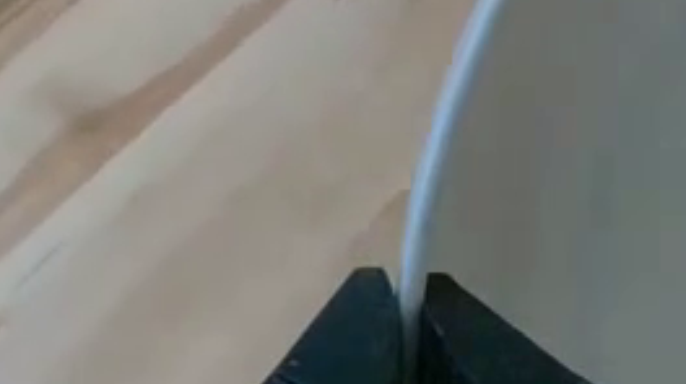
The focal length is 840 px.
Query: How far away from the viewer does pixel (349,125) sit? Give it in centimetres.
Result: 34.2 cm
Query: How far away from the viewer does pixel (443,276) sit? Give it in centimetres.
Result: 10.5 cm
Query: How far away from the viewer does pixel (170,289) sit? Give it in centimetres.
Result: 33.6 cm
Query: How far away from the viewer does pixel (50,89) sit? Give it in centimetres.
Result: 33.7 cm
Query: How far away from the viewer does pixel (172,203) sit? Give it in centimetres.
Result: 33.8 cm
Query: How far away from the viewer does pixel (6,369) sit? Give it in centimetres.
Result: 33.0 cm
